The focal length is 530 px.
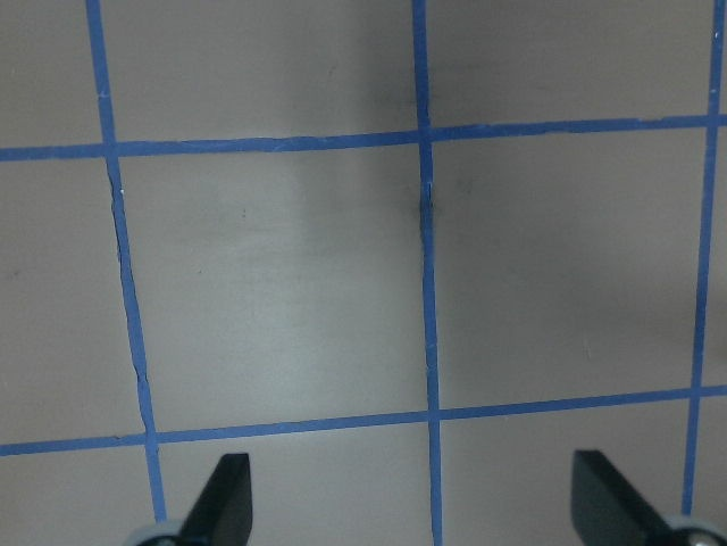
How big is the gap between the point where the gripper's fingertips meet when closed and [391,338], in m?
0.28

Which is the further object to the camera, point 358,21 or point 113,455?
point 113,455

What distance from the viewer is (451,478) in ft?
1.55

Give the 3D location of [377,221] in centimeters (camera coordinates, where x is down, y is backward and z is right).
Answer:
(-4.3, -42.5, 0.9)

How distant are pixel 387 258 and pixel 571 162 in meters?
0.17

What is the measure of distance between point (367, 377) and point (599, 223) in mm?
233

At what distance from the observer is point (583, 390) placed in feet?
1.53

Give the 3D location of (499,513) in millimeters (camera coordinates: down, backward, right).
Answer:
(218, -481, 121)

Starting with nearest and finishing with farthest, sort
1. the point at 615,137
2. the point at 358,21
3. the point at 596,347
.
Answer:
the point at 358,21 < the point at 615,137 < the point at 596,347

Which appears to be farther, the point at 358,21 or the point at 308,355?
the point at 308,355

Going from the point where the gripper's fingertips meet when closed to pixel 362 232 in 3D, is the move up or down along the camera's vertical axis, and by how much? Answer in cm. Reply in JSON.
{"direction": "up", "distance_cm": 9.2}

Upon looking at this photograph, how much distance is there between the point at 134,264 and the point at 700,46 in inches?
19.04

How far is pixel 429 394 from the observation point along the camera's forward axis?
1.494 feet

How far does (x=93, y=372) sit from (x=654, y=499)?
1.684 feet

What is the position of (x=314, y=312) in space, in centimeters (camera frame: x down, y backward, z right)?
(3.1, -43.5, -4.3)

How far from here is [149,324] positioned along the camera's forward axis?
426 millimetres

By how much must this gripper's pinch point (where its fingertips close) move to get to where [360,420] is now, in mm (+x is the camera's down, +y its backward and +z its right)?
(68, -295, -18)

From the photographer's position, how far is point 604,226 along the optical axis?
441 mm

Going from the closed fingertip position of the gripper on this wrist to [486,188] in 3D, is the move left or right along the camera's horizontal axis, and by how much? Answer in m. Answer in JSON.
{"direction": "right", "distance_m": 0.085}

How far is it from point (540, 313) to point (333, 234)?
18.8 centimetres

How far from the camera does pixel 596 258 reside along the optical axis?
1.460 feet

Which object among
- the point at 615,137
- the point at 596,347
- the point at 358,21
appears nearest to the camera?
the point at 358,21

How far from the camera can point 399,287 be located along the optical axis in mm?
436

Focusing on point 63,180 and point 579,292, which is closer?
point 63,180

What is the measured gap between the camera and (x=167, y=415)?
44.1 cm

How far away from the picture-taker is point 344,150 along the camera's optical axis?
0.41m

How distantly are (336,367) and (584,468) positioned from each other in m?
0.32
